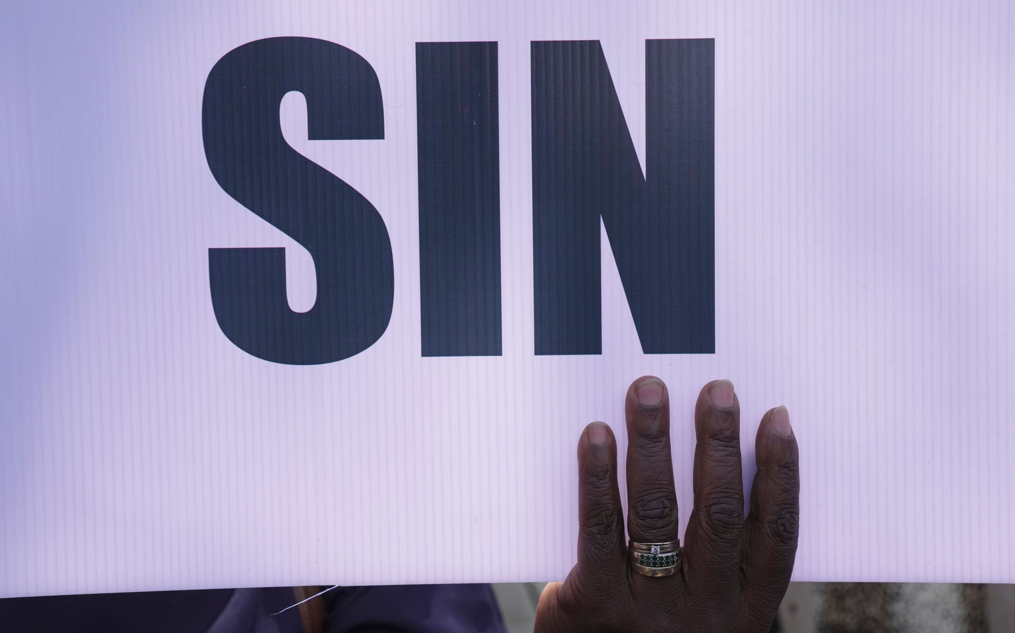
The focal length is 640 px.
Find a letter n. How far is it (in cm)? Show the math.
Position in the image: (623, 198)
Edges: (596, 43), (647, 353)
Apparent span = √((647 - 596)² + (353 - 43)²) = 314 px
Real span ≈ 12.3 cm
Depth = focal length × real span / apparent span = 640 × 12.3 / 314 = 25.1 cm
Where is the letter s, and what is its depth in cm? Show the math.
Position in the image: (296, 202)
Edges: (281, 37), (315, 363)
Apparent span = √((315 - 281)² + (363 - 37)²) = 328 px
Real span ≈ 12.8 cm
Depth = focal length × real span / apparent span = 640 × 12.8 / 328 = 25.0 cm
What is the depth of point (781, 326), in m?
0.250
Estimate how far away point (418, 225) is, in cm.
24.9
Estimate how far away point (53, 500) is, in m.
0.253
